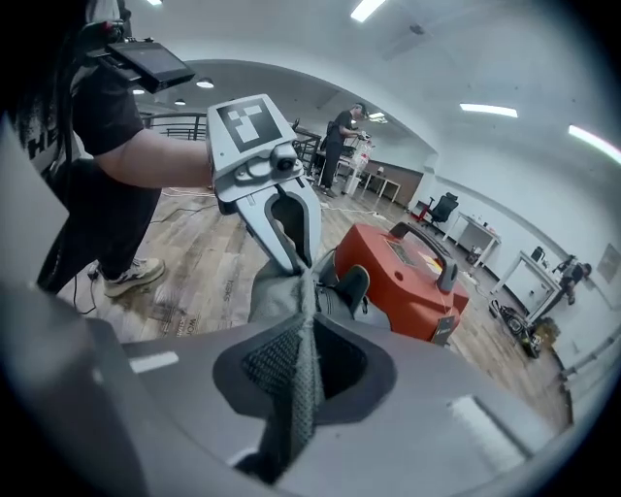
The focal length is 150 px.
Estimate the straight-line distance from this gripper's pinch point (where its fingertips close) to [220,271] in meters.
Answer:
0.644

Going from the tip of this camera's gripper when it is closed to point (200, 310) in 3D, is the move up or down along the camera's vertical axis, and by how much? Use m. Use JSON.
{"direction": "down", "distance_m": 0.188}

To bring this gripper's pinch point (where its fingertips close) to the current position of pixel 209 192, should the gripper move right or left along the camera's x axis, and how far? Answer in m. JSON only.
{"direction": "left", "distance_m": 0.997}

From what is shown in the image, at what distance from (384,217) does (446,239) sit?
7.460 ft

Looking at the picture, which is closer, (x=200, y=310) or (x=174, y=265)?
(x=200, y=310)

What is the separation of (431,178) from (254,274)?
567.1 cm

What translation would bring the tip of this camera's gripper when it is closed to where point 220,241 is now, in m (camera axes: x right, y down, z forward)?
(-0.504, -0.068, 0.657)

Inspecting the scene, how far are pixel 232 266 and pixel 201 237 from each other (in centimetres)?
31.2

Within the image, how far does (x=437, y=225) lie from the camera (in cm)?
345.2

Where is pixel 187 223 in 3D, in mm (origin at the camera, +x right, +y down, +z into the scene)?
(-801, -132, 792)

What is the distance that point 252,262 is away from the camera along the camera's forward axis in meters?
0.710

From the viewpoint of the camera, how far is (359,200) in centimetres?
292.9

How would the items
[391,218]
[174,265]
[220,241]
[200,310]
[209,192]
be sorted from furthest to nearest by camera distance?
[391,218] → [209,192] → [220,241] → [174,265] → [200,310]

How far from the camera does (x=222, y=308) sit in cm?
47.4

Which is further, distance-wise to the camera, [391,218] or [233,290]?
[391,218]

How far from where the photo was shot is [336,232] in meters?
1.272

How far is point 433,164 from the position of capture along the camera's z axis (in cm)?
352.3

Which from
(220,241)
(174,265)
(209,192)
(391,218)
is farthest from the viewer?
(391,218)

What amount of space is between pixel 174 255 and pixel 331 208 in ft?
5.471

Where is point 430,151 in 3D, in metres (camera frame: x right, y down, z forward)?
(3.934, -3.016, 3.526)

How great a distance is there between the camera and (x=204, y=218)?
35.01 inches

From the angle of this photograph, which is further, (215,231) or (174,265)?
(215,231)

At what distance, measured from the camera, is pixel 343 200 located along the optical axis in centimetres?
247.8

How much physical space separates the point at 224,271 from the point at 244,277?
0.097 metres

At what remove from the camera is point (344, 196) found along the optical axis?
280.5cm

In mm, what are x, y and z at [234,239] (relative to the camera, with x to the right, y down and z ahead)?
(-449, -27, 812)

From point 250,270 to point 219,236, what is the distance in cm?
33.5
